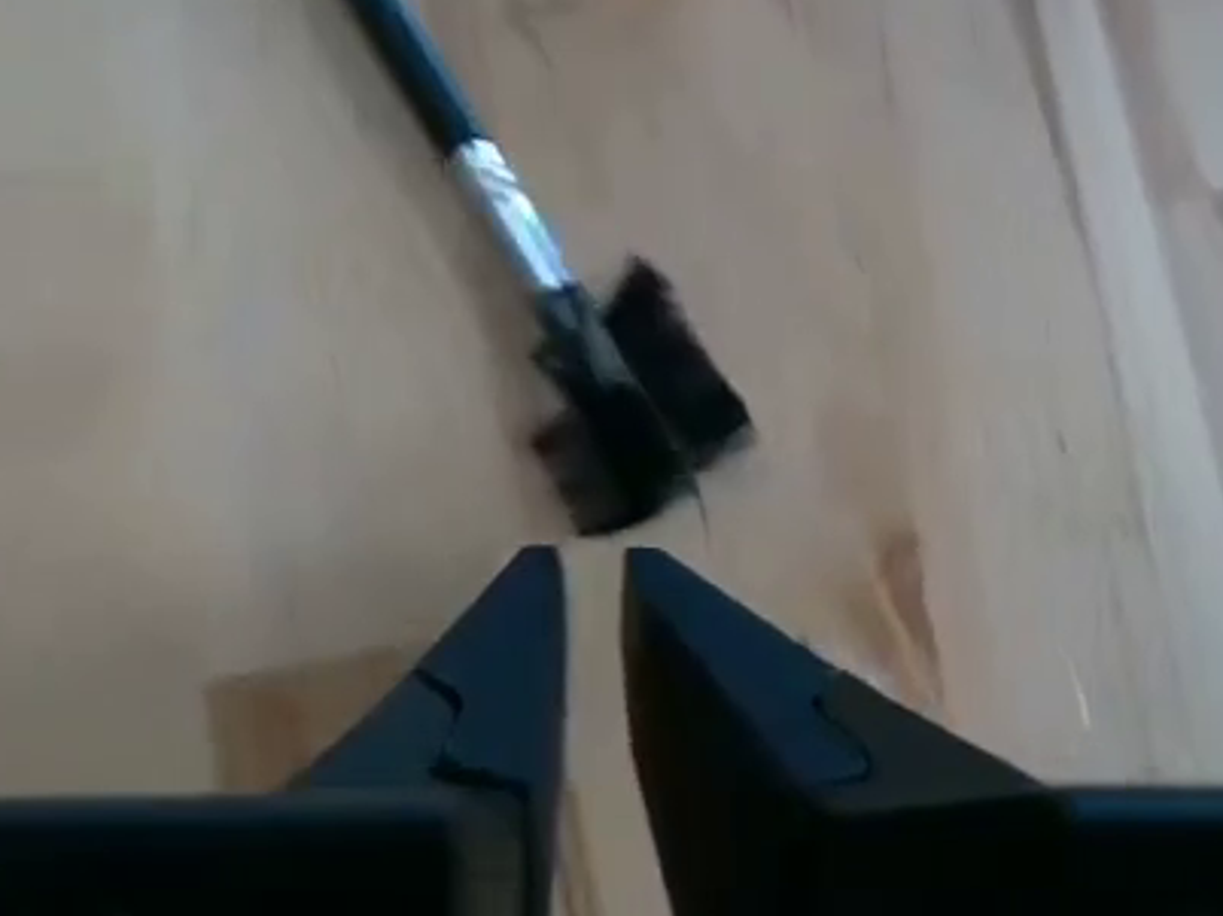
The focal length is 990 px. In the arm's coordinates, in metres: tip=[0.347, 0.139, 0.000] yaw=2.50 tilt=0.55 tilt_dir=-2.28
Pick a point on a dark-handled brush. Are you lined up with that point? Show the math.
Dark-handled brush: pixel (658, 418)
Where the gripper would land: (595, 582)
Gap right in the image ≈ 0.008 m
Gap up in the image ≈ 0.020 m
Image right, in the arm's axes = (cos(yaw), sin(yaw)) = (cos(2.50), sin(2.50)) = (-0.801, 0.598)
Image up, in the arm's axes = (-sin(yaw), cos(yaw)) = (-0.598, -0.801)
Move = gap right × image right + gap up × image up = 0.008 × (-0.801, 0.598) + 0.020 × (-0.598, -0.801) = (-0.018, -0.011) m
Target = tip + move = (0.347, 0.139) + (-0.018, -0.011) = (0.329, 0.128) m
Distance to move = √((-0.018)² + (-0.011)²) = 0.021 m
Lined up (within 0.02 m)? 0.021 ≥ 0.02, so no
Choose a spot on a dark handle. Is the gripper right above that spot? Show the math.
Dark handle: pixel (403, 44)
Where the gripper would land: (595, 582)
Gap right in the image ≈ -0.025 m
Gap up in the image ≈ 0.069 m
Image right, in the arm's axes = (cos(yaw), sin(yaw)) = (cos(2.50), sin(2.50)) = (-0.801, 0.598)
Image up, in the arm's axes = (-sin(yaw), cos(yaw)) = (-0.598, -0.801)
Move = gap right × image right + gap up × image up = -0.025 × (-0.801, 0.598) + 0.069 × (-0.598, -0.801) = (-0.021, -0.070) m
Target = tip + move = (0.347, 0.139) + (-0.021, -0.070) = (0.326, 0.069) m
Distance to move = √((-0.021)² + (-0.070)²) = 0.073 m
Lined up (within 0.02 m)? 0.073 ≥ 0.02, so no
